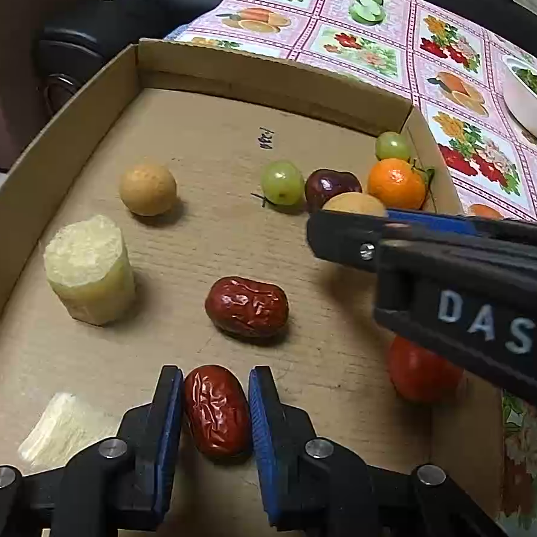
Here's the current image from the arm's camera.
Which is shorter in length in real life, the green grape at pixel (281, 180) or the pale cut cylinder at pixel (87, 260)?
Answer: The green grape.
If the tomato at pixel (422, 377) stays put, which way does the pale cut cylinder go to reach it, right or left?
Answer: Right.
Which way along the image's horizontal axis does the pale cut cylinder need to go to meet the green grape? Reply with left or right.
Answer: Right.
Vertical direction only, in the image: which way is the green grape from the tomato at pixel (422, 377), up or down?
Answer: Up.
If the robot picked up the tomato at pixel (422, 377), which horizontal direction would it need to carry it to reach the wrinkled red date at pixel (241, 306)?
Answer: Left.
